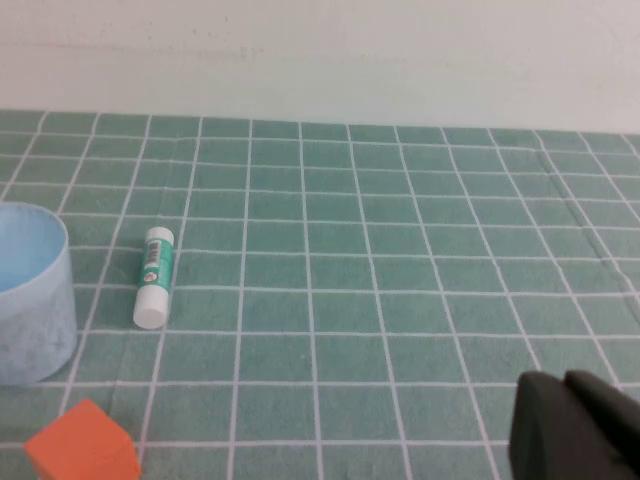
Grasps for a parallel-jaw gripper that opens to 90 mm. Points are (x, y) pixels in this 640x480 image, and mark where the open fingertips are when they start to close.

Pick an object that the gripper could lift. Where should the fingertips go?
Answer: [[127, 266], [189, 265]]

